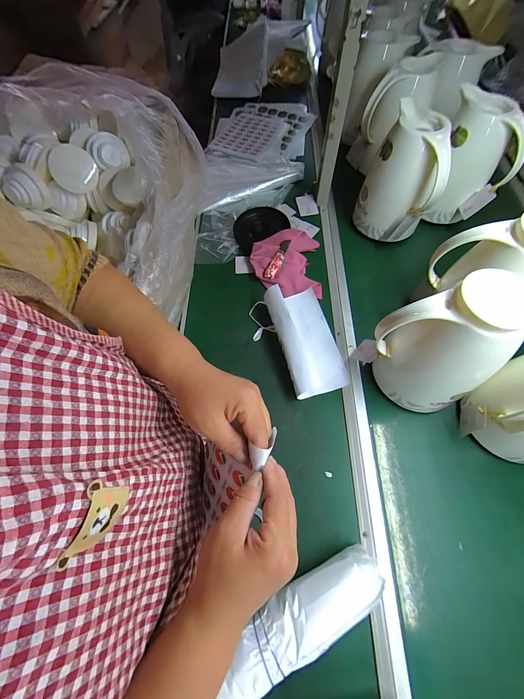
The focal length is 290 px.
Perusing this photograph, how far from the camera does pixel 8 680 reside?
133 mm

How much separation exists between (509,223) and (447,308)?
20.4 cm

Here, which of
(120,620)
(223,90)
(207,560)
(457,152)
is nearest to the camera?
(120,620)

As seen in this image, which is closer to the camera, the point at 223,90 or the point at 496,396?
the point at 496,396

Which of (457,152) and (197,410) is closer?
(197,410)

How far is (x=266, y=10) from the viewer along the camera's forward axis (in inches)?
51.81

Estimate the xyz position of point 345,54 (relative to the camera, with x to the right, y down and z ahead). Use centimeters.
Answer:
(15.3, -53.7, 52.9)

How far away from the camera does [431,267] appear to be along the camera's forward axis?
523mm

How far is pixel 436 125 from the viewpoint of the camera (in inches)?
23.12

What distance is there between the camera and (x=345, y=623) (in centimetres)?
38.3

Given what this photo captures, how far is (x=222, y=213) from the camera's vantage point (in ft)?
2.609

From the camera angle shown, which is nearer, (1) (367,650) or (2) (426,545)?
(1) (367,650)

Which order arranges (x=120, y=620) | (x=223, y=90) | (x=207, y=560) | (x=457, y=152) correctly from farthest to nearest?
(x=223, y=90), (x=457, y=152), (x=207, y=560), (x=120, y=620)

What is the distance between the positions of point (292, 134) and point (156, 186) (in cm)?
61.9

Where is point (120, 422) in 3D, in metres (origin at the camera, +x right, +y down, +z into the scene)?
(-0.112, 0.057, 0.228)

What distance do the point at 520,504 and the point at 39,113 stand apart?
1.224 metres

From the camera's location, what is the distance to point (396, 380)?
52.0 cm

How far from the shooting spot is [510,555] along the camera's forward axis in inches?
17.53

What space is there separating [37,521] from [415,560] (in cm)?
52.3

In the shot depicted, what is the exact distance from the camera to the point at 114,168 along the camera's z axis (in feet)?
2.086

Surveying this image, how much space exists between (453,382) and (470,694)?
422 millimetres

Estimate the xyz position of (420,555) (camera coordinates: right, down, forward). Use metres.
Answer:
(0.245, 0.320, 0.450)

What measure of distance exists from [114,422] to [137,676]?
17.6 centimetres
